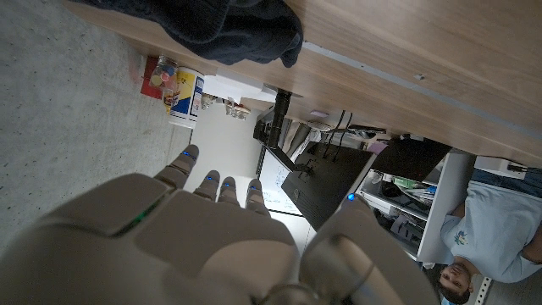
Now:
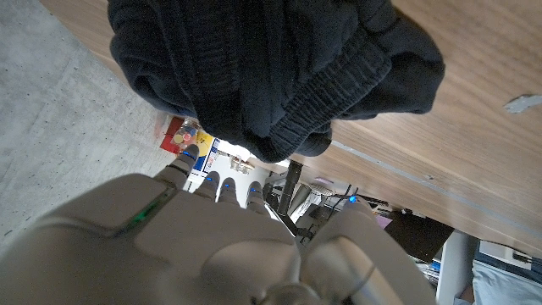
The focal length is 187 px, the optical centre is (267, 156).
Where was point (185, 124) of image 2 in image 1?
[160, 62]
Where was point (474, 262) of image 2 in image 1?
[471, 182]
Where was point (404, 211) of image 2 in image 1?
[402, 137]
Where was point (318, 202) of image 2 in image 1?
[317, 140]
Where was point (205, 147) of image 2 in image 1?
[187, 88]
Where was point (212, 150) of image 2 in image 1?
[197, 90]
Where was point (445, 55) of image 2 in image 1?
out of view
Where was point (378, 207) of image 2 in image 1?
[377, 138]
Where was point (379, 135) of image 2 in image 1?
[354, 17]
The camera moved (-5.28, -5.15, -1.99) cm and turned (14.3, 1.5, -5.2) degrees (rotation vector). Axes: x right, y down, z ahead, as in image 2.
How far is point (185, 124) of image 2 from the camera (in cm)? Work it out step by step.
Same point in image 1: (160, 62)
Lens distortion: small, but non-square pixels can throw off triangulation
Depth ≈ 73.4 cm
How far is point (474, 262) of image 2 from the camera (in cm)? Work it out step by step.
Same point in image 1: (471, 182)
Lens distortion: small, but non-square pixels can throw off triangulation
Depth ≈ 131.5 cm
